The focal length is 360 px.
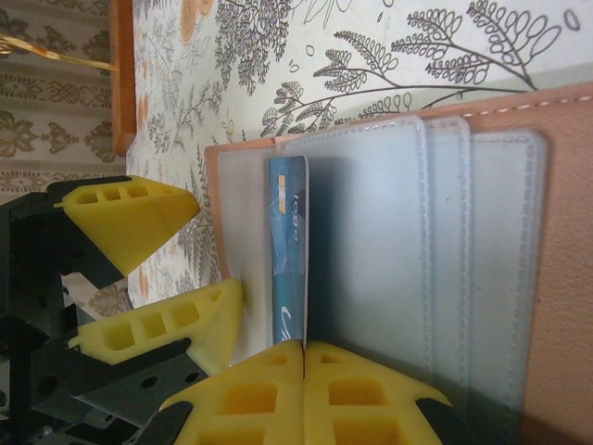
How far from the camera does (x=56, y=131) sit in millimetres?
565

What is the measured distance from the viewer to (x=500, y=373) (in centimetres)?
6.6

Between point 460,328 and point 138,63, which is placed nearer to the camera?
point 460,328

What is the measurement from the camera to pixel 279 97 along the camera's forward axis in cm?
13.5

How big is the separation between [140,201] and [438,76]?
0.156 meters

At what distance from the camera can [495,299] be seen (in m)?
0.067

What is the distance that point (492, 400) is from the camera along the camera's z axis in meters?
0.068

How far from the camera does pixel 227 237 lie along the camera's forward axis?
0.601ft

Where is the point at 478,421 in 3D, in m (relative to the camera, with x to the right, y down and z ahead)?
(0.035, 0.039, 0.071)

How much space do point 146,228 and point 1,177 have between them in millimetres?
505

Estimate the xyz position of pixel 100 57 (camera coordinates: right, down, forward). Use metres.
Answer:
(-0.320, -0.264, 0.576)

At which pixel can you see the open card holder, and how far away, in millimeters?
(561, 232), 57 millimeters

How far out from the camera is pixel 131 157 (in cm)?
50.1

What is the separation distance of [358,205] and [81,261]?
0.161 meters

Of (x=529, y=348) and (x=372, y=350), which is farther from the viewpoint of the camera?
(x=372, y=350)

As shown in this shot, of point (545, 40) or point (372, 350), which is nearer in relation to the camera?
point (545, 40)

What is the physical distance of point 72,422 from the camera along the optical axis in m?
0.121

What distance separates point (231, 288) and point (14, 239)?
0.324 ft
